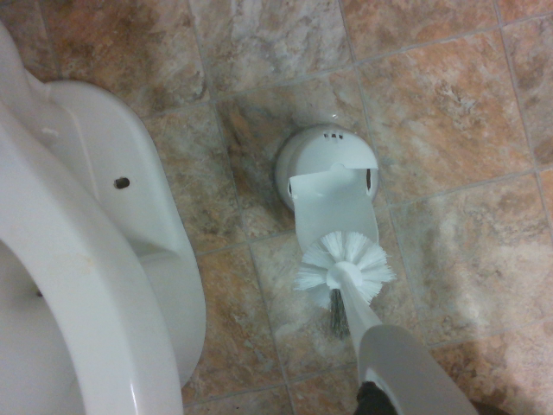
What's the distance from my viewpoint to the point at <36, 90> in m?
0.664
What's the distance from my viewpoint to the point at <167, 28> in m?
0.703
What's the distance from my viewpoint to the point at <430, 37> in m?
0.693
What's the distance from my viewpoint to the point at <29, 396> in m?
0.534
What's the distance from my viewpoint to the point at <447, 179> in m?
0.696
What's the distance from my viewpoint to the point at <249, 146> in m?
0.706
